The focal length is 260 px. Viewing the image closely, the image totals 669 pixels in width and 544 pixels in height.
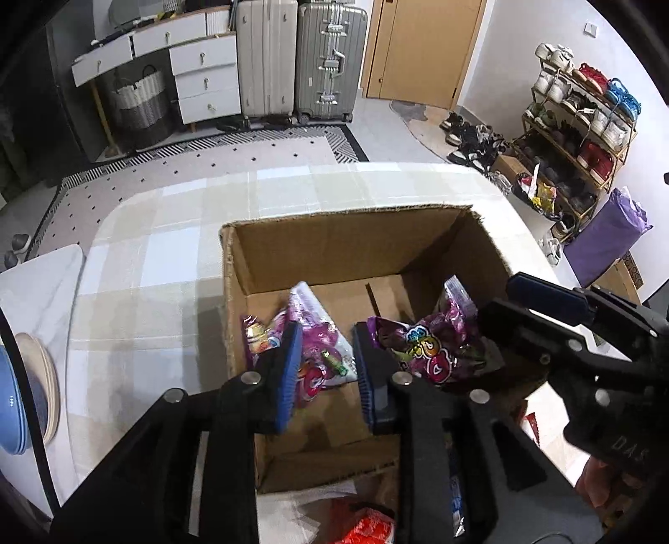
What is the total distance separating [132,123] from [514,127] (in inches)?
121.39

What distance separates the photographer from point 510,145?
59.34 inches

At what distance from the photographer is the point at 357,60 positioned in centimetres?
127.5

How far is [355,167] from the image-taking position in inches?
16.21

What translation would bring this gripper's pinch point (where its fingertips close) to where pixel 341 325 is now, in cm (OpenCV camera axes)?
(1.2, 2.4, 11.1)

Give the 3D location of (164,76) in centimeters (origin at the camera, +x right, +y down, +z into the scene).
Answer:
(-110.6, -125.4, 108.6)

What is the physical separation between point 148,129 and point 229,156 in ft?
2.380

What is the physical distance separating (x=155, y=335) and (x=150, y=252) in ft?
0.341

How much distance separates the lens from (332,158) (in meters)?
1.399

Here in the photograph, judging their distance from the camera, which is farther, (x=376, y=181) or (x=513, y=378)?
(x=376, y=181)

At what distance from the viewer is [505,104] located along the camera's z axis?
163.3cm

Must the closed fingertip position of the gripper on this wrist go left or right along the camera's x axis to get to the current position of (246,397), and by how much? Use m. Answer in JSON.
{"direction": "left", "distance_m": 0.025}

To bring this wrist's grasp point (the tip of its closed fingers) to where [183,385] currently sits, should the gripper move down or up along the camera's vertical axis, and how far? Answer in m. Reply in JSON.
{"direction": "down", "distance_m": 0.075}

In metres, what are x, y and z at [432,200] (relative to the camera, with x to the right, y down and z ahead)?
(0.170, -0.106, 0.393)

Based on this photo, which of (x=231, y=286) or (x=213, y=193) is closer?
(x=231, y=286)

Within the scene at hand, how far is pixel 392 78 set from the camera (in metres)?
1.928

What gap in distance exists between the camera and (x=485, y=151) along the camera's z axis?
1539 mm

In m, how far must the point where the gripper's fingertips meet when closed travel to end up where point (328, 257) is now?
0.102

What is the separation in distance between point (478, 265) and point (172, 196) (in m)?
0.381

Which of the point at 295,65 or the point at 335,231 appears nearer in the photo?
the point at 335,231

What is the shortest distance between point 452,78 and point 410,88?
53.4cm

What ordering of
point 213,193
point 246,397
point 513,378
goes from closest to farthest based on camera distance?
point 246,397 < point 513,378 < point 213,193

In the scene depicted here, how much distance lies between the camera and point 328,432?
18.4 centimetres

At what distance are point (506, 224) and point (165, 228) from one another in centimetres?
52.7

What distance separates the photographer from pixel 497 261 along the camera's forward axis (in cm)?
17.3

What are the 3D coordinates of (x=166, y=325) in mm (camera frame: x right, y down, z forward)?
(-160, 60, 209)

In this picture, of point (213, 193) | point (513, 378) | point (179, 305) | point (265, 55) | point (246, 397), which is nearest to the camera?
point (246, 397)
